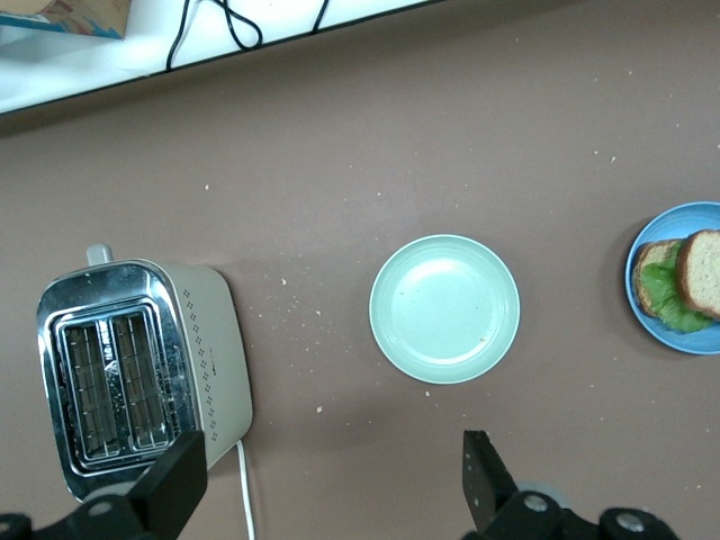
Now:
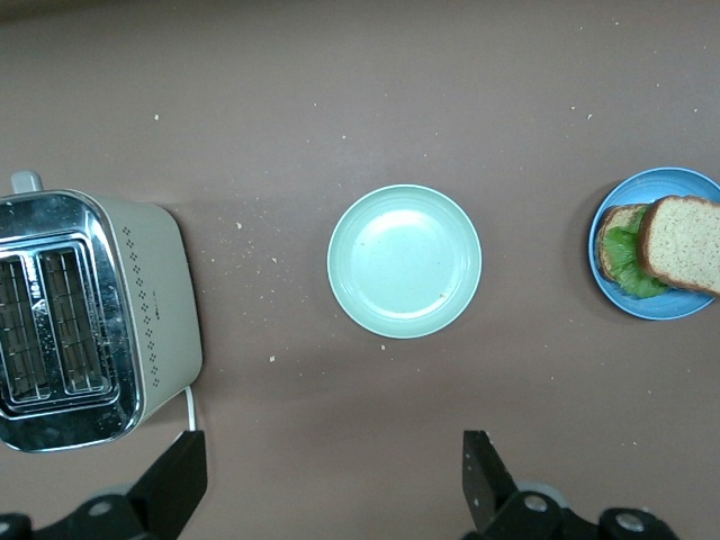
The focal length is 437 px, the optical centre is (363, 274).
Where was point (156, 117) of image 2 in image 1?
[206, 187]
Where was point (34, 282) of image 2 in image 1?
[107, 345]
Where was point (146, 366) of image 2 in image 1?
[206, 420]
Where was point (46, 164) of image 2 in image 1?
[109, 235]
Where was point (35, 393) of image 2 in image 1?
[104, 450]
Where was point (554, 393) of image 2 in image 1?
[605, 434]
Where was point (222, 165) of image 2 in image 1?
[266, 227]
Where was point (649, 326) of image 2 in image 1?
[699, 361]
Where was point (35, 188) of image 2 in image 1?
[106, 259]
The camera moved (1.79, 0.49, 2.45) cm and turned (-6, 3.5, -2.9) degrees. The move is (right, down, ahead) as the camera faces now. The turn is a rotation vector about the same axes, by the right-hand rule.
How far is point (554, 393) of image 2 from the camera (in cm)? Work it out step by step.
Same point in image 1: (605, 434)
Lens distortion: small
Without the rotation = (605, 434) rotated by (6, -3.5, 2.9) degrees = (557, 390)
Disparity in x = 557 - 554 = 3 px, too small to triangulate
Estimated depth: about 59.3 cm
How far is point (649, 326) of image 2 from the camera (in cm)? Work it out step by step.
Same point in image 1: (699, 361)
Lens distortion: small
Without the rotation = (699, 361) rotated by (6, -3.5, 2.9) degrees = (650, 327)
Disparity in x = 650 - 649 = 1 px, too small to triangulate
Estimated depth: about 58.7 cm
